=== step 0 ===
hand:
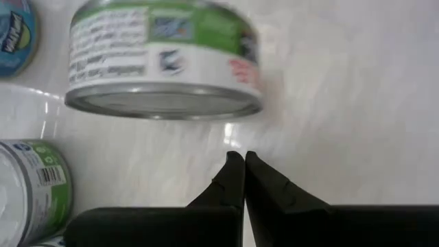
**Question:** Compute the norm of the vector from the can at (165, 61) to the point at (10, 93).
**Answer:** 20.6 centimetres

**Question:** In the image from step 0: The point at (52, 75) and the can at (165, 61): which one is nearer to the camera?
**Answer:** the can at (165, 61)

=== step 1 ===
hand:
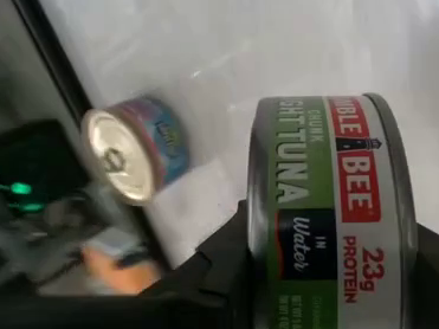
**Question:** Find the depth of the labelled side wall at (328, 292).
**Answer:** 6.9 centimetres

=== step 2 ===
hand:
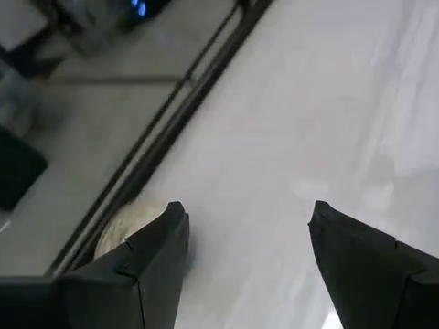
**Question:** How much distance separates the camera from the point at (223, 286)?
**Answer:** 27.4 centimetres

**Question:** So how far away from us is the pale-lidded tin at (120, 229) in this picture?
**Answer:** 36.3 centimetres

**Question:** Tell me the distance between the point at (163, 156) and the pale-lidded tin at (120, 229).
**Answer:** 11.7 centimetres

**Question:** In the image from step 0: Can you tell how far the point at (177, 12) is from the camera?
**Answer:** 6.4 centimetres

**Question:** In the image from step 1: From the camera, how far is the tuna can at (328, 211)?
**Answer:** 7.1 centimetres

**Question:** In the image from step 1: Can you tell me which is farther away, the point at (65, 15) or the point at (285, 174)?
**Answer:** the point at (65, 15)

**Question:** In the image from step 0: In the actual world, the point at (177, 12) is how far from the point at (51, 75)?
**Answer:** 17.0 centimetres

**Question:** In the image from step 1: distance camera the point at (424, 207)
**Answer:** 21.3 centimetres

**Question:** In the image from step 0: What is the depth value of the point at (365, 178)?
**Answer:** 12.4 centimetres

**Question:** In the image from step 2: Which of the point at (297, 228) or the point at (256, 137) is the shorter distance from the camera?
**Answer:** the point at (297, 228)

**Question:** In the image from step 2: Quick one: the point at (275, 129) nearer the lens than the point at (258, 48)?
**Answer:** yes

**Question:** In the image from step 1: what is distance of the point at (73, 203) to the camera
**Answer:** 271.0 centimetres

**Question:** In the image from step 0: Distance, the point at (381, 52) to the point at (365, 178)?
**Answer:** 7.2 centimetres

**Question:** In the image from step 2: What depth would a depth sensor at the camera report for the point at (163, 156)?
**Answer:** 42.2 centimetres

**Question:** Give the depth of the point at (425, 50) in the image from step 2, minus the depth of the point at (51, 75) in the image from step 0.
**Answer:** 15.9 centimetres

